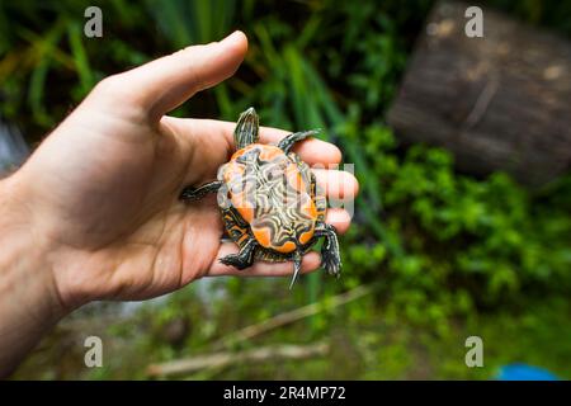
What's the spatial distance between the turtle seen at 270,202 and the spot at 114,15? (in inches) 7.9in.
What's the spatial distance between the spot at 570,187 and the spot at 131,175? (in inches) 12.3in.
Quick one: depth of the turtle seen at 270,202? (in inches) 13.7in.
The spot at 131,175 is how far from the camera? (in inches) 12.7in.
Estimate how far from the lens the spot at 114,15 is. (in inches) 18.5in.
In this photo, does the spot at 570,187 lie less than 8in from the point the shot was taken from? No.
